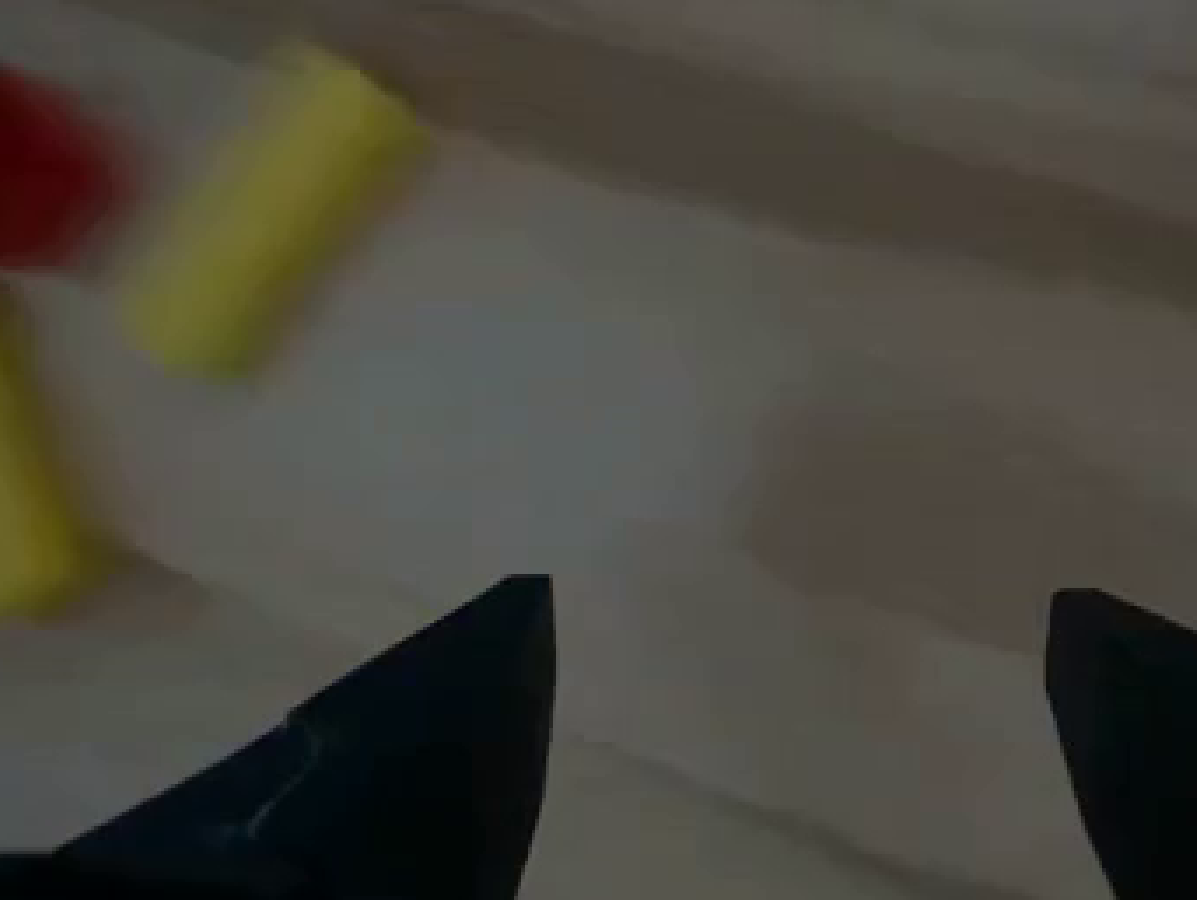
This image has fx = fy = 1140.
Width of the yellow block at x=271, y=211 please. I'd put it at 2.9 cm.
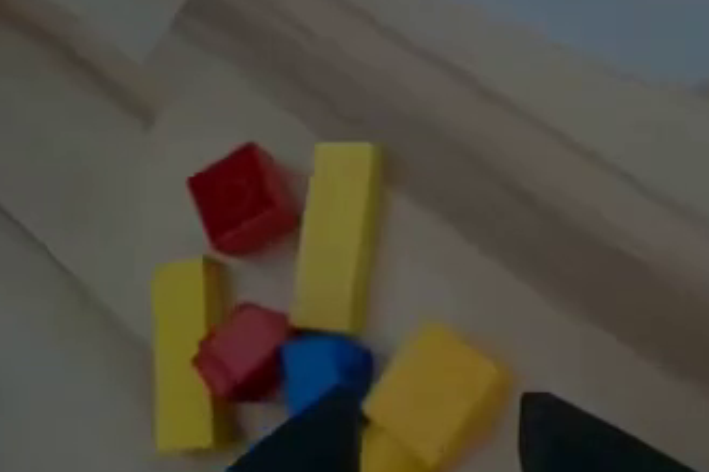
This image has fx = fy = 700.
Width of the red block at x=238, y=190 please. I'd put it at 3.5 cm.
